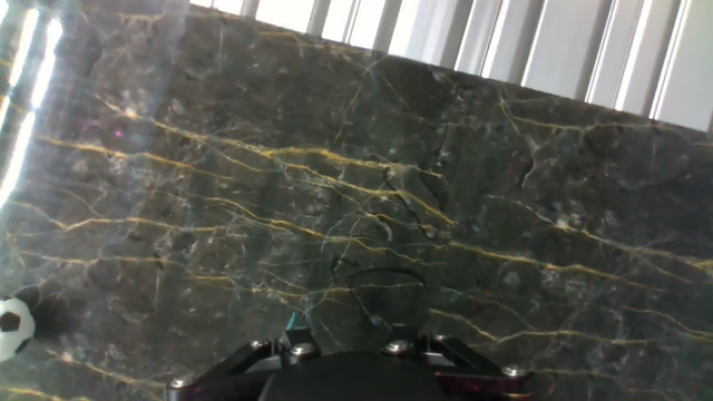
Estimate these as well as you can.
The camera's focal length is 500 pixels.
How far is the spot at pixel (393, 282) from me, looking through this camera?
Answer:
11.6 inches
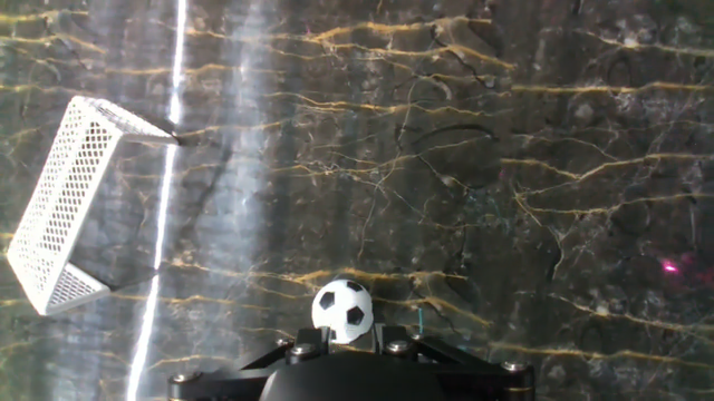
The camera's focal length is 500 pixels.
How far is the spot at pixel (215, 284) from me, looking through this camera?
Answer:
12.7 inches
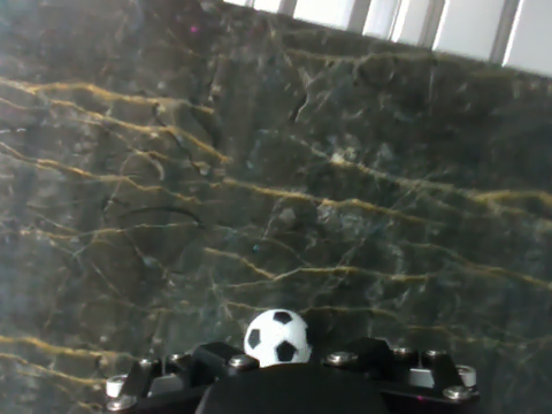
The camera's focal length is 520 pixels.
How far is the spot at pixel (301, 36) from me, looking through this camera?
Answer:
11.5 inches
